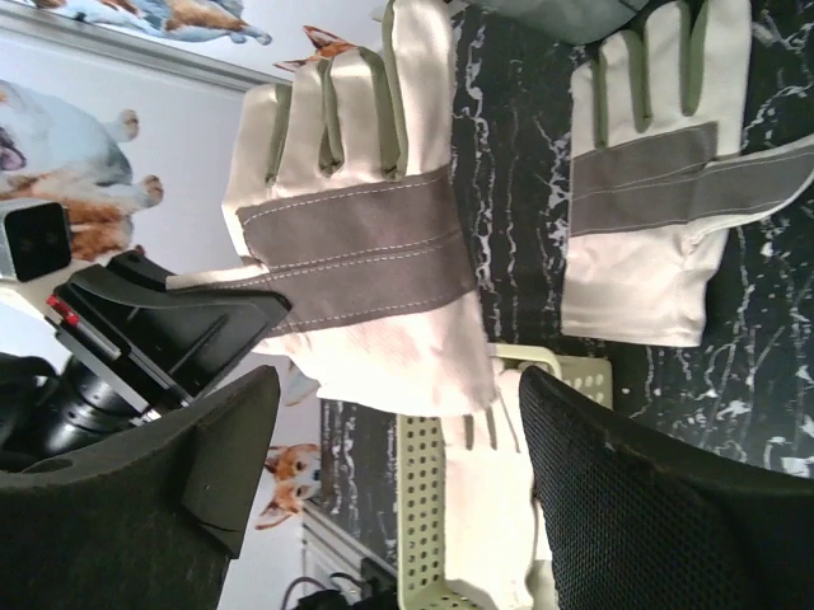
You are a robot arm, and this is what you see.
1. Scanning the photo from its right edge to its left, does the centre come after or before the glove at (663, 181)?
after
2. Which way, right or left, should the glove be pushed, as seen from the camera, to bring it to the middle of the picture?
left
